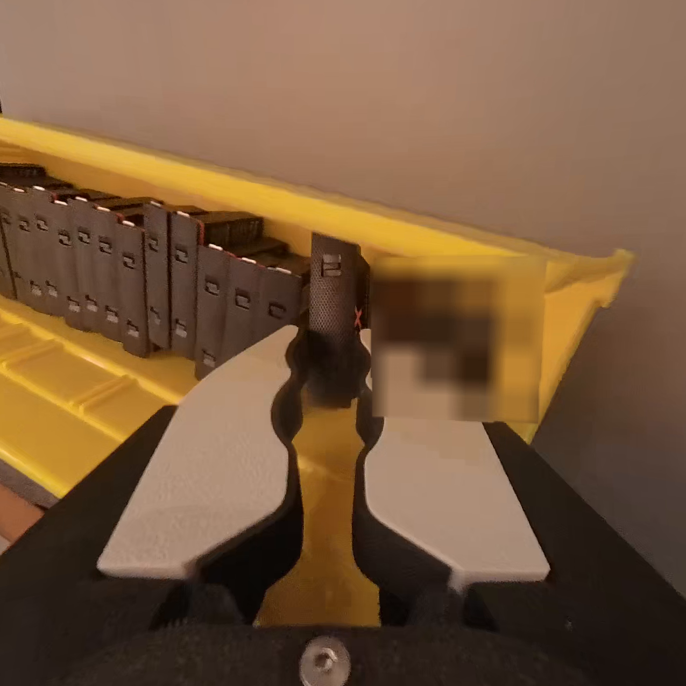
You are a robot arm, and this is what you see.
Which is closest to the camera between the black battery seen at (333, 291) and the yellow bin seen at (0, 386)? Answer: the black battery
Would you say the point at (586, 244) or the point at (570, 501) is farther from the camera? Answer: the point at (586, 244)
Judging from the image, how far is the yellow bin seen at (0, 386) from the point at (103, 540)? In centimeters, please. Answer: 14.4 cm
